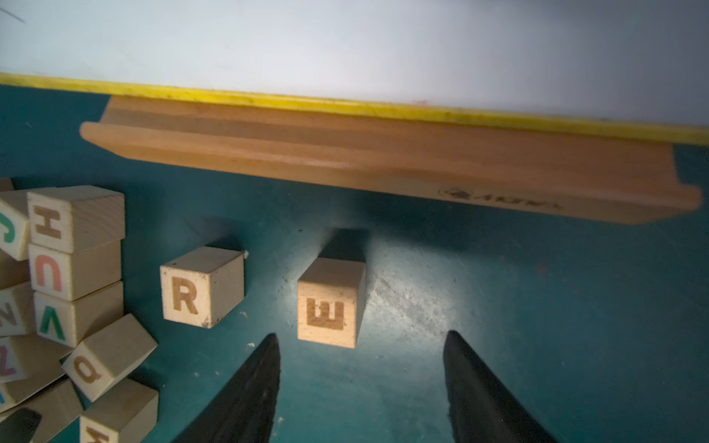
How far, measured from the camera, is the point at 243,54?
0.269 feet

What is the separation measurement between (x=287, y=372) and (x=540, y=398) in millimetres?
150

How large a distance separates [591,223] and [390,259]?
0.326ft

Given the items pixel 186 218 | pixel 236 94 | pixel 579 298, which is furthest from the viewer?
pixel 186 218

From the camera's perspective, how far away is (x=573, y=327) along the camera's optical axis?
134mm

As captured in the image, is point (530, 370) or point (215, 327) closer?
point (530, 370)

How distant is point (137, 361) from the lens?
0.173 meters

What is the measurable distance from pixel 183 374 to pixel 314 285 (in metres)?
0.144

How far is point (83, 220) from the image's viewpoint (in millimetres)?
147

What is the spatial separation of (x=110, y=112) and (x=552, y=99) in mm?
153

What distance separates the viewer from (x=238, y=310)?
16.8 centimetres

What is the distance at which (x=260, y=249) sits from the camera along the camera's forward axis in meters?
0.158

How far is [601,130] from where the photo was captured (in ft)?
0.236

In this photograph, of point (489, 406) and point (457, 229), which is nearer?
point (489, 406)

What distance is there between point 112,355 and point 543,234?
26.5 cm

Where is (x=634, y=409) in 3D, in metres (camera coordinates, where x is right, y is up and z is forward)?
(0.147, -0.092, 0.136)

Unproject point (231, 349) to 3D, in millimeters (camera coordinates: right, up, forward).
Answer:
(-84, -81, 175)

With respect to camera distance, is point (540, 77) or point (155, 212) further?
point (155, 212)

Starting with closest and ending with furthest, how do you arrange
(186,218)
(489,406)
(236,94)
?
(489,406) < (236,94) < (186,218)

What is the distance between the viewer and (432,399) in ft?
0.510

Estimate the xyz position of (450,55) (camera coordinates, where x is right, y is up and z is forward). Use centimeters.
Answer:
(2.9, 4.6, 7.4)

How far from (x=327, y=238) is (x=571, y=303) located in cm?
13.3

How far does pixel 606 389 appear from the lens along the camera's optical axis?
0.137 metres
